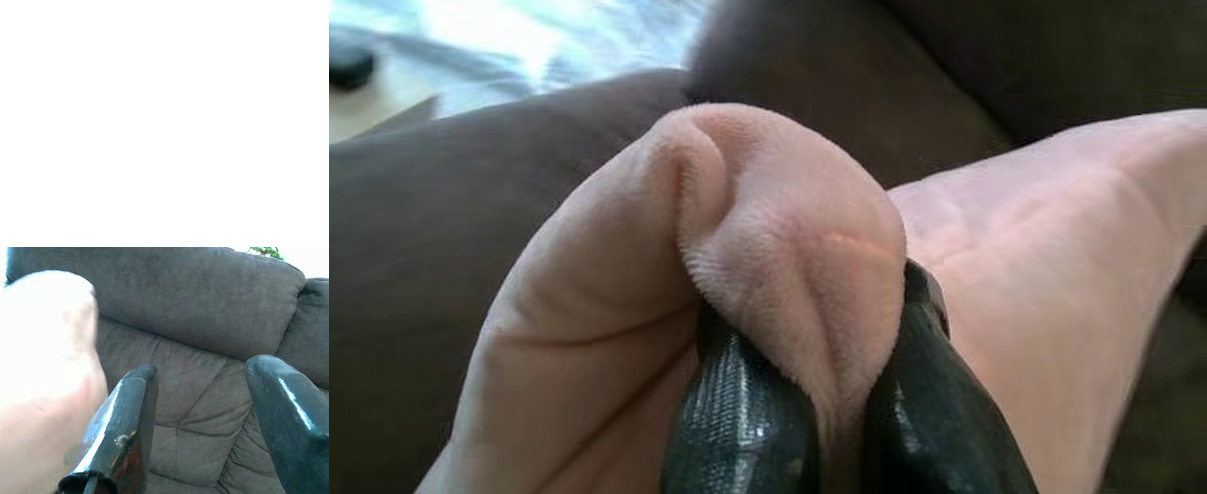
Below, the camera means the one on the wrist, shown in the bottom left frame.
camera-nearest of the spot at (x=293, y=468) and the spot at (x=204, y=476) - the spot at (x=293, y=468)
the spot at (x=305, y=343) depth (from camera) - 17.2 in
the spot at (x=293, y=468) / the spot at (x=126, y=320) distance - 17.7 in
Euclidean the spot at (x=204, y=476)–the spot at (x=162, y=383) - 9.6 in
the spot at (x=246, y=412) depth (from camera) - 19.6 in
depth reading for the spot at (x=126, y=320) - 18.7 in
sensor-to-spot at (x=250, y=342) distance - 17.8 in
